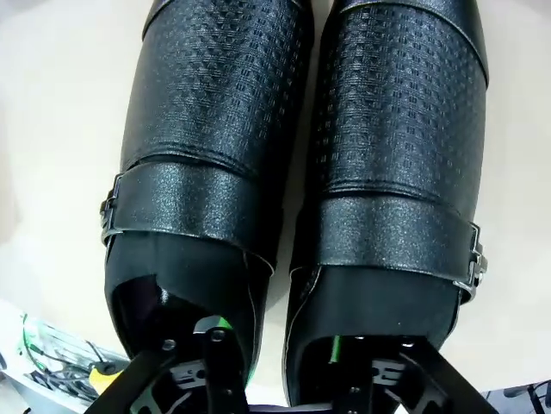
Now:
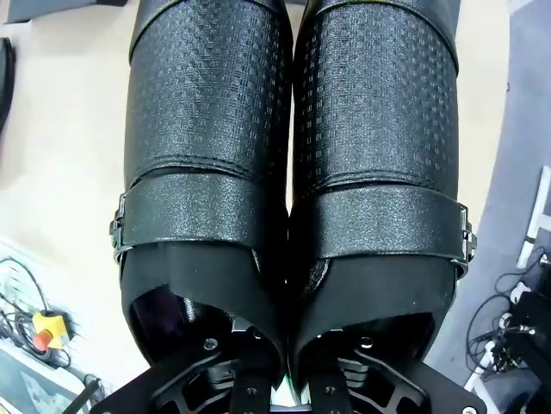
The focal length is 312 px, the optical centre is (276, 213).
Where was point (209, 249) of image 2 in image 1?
moved
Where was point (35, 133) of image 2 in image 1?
[22, 152]
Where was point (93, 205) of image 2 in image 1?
hidden
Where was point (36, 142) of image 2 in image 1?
[28, 169]
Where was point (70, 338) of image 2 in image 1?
hidden
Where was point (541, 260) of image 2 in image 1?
out of view
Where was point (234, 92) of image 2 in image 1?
moved
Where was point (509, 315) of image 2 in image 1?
out of view
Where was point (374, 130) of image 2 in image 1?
moved
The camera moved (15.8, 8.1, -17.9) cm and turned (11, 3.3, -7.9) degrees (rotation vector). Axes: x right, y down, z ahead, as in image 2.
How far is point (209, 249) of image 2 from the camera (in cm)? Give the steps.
In image 1: it moved, so can't triangulate
Depth ≈ 9.3 cm
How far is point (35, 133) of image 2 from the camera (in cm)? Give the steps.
In image 1: (22, 152)
Lens distortion: too large to triangulate
Depth ≈ 36.6 cm
